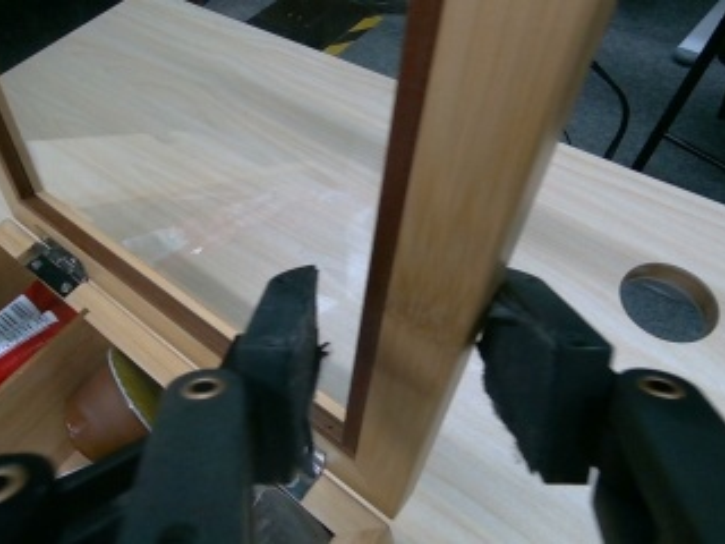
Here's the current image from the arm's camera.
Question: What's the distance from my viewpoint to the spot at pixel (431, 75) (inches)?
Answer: 2.4

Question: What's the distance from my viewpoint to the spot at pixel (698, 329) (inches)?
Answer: 10.4

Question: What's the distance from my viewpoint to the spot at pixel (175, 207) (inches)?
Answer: 13.2

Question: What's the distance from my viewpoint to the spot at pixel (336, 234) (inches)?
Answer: 12.3

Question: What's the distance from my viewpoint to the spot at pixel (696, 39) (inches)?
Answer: 51.4

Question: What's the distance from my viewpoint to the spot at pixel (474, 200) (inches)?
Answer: 2.7

